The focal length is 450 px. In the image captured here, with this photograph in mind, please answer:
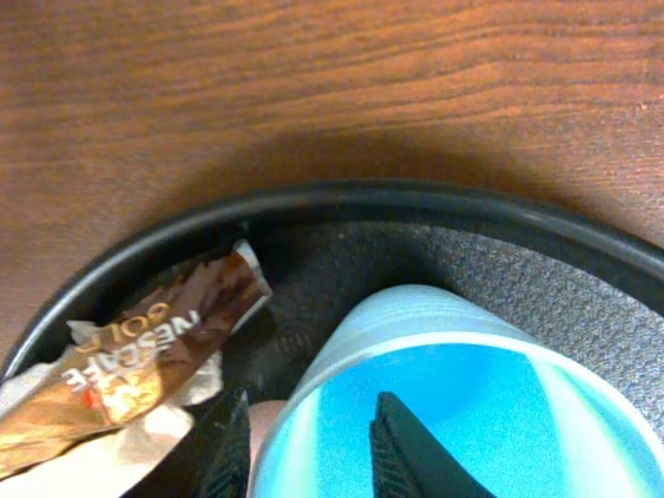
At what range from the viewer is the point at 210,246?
16.2cm

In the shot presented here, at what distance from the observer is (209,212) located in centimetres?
14.8

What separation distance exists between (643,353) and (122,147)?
0.668ft

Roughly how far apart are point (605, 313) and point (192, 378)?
0.472ft

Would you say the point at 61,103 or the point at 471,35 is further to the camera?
the point at 61,103

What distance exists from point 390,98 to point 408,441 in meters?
0.12

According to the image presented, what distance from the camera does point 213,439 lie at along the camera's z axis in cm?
6.9

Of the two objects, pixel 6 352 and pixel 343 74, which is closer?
pixel 343 74

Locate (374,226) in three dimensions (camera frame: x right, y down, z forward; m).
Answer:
(0.014, -0.008, 0.158)

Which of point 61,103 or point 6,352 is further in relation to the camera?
point 6,352

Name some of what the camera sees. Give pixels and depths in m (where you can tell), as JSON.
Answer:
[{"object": "light-blue cup", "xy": [491, 403]}, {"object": "gold-brown wrapper", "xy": [133, 365], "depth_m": 0.139}]

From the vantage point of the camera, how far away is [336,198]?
0.479 feet

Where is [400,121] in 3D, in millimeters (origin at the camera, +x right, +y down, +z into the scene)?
(23, -44, 156)

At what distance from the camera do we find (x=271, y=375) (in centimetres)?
18.0

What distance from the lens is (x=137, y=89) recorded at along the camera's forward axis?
6.61 inches

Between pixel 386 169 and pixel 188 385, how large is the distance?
10.5cm

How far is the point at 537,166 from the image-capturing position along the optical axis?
0.503ft

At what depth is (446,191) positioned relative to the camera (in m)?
0.14
